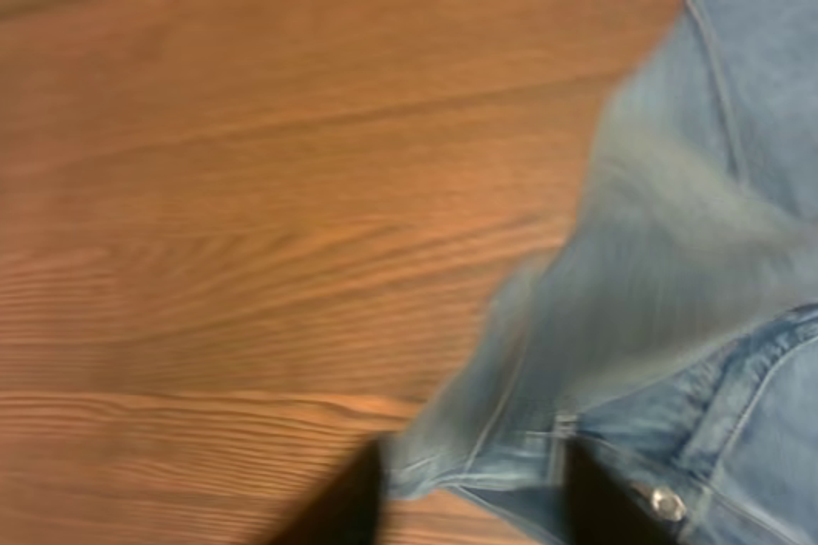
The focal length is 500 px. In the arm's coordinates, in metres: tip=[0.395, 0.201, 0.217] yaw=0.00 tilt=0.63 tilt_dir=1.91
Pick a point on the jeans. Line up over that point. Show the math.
Jeans: at (732, 338)
Spot straight below the gripper: (560, 390)
Offset right in the picture: about 0.100 m
Offset up in the picture: about 0.030 m
Picture right, in the arm's axes = (cos(yaw), sin(yaw)) = (cos(0.00), sin(0.00)) = (1.000, 0.000)
Picture up, in the arm's axes = (-sin(yaw), cos(yaw)) = (0.000, 1.000)
Move = offset right * picture right + offset up * picture up = 0.100 * (1.000, 0.000) + 0.030 * (0.000, 1.000) = (0.100, 0.030) m
New position = tip + move = (0.395, 0.201) + (0.100, 0.030) = (0.495, 0.231) m
Distance to move = sqrt(0.100^2 + 0.030^2) = 0.104 m
Lined up already (within 0.02 m)? 0.104 >= 0.02, so no
